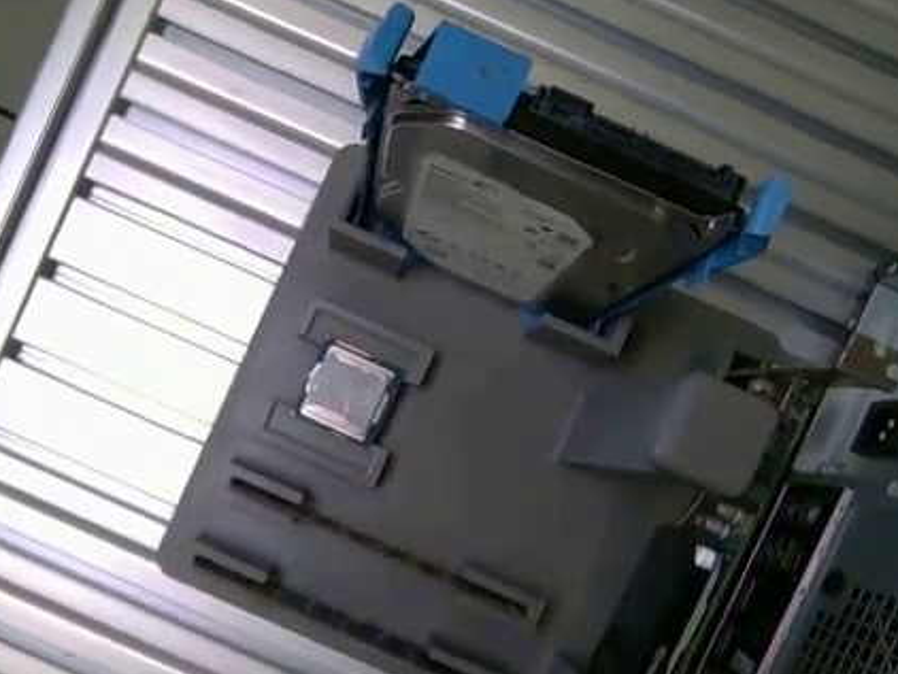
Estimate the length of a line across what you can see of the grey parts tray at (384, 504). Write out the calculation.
Real span: about 16.4 cm
Edges: (365, 661), (519, 319)
Span in pixels = sqrt((519 - 365)^2 + (661 - 319)^2) = 375 px
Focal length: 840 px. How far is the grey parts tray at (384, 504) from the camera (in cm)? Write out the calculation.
Depth = focal length * real span / span in pixels = 840 * 16.4 / 375 = 36.7 cm
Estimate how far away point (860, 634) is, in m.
0.28
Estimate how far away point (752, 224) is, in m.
0.21
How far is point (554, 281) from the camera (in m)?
0.31
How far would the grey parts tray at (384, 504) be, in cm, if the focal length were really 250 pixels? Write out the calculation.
Depth = focal length * real span / span in pixels = 250 * 16.4 / 375 = 10.9 cm
